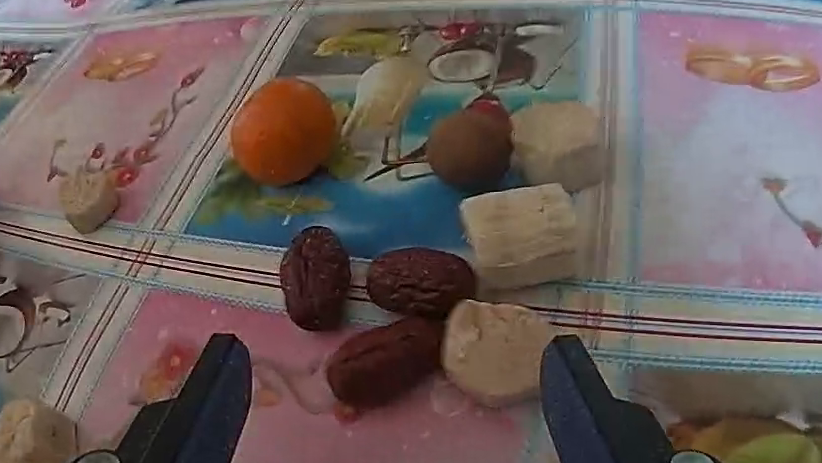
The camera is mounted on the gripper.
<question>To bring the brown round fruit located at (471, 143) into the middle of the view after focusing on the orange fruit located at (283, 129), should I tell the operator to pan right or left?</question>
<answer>Right</answer>
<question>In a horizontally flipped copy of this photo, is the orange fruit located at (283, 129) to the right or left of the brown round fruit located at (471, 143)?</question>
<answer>Right</answer>
